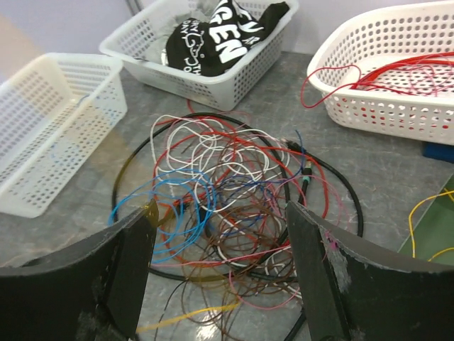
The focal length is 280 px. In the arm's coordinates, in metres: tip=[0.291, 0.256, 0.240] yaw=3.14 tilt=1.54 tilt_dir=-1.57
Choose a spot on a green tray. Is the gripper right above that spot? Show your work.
Green tray: at (434, 231)
Spot straight below the gripper: (266, 306)
Gap right in the image ≈ 0.206 m
Gap up in the image ≈ 0.068 m
Image right, in the arm's axes = (cos(yaw), sin(yaw)) = (cos(3.14), sin(3.14)) = (-1.000, 0.002)
Image up, in the arm's axes = (-sin(yaw), cos(yaw)) = (-0.002, -1.000)
Move = gap right × image right + gap up × image up = 0.206 × (-1.000, 0.002) + 0.068 × (-0.002, -1.000) = (-0.206, -0.068) m
Target = tip + move = (0.291, 0.256) + (-0.206, -0.068) = (0.085, 0.188) m
Length of the move = √((-0.206)² + (-0.068)²) = 0.217 m
Lined up (within 0.02 m)? 0.217 ≥ 0.02, so no
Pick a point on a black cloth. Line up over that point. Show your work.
Black cloth: at (206, 49)
Spot straight below the gripper: (266, 306)
Gap right in the image ≈ -0.050 m
Gap up in the image ≈ 0.371 m
Image right, in the arm's axes = (cos(yaw), sin(yaw)) = (cos(3.14), sin(3.14)) = (-1.000, 0.002)
Image up, in the arm's axes = (-sin(yaw), cos(yaw)) = (-0.002, -1.000)
Move = gap right × image right + gap up × image up = -0.050 × (-1.000, 0.002) + 0.371 × (-0.002, -1.000) = (0.049, -0.371) m
Target = tip + move = (0.291, 0.256) + (0.049, -0.371) = (0.340, -0.115) m
Length of the move = √(0.049² + (-0.371)²) = 0.374 m
Lined up before the move (within 0.02 m)? 0.374 ≥ 0.02, so no
